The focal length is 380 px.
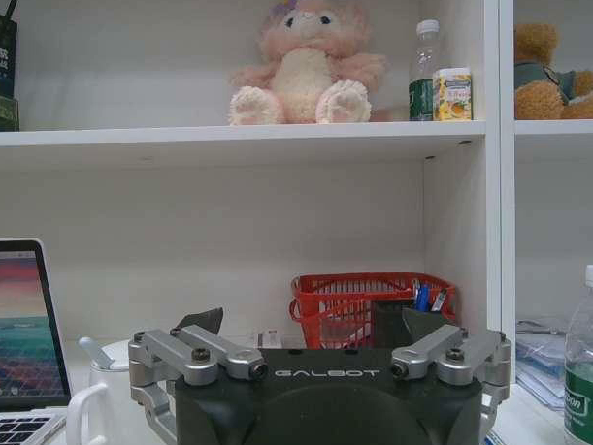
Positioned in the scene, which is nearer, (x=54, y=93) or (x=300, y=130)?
(x=300, y=130)

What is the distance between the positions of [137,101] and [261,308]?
1.510 ft

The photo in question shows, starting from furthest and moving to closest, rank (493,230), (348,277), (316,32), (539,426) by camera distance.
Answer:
(348,277)
(316,32)
(493,230)
(539,426)

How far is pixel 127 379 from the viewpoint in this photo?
34.3cm

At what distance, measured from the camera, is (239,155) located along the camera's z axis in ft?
1.991

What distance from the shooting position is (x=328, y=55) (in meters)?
0.615

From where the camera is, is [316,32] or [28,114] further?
[28,114]

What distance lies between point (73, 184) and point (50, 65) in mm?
229

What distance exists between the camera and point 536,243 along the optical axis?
0.739 m

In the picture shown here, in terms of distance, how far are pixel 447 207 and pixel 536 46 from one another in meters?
0.298

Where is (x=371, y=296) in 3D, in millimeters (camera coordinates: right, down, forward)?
(105, 104, 535)

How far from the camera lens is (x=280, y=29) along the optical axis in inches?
24.55

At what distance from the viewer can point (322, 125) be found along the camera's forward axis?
1.587 ft

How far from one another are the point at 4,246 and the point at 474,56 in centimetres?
61.2

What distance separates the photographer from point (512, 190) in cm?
49.2

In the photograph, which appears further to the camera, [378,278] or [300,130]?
[378,278]

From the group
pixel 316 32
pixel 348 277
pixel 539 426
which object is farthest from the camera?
pixel 348 277

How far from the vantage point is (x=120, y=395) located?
342mm

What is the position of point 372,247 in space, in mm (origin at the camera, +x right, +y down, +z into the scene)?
(145, 49, 728)

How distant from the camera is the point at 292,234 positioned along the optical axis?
0.726 meters

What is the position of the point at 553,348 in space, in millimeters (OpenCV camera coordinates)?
(340, 167, 496)

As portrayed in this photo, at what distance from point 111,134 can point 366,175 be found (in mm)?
443

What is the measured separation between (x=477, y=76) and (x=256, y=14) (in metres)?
0.429
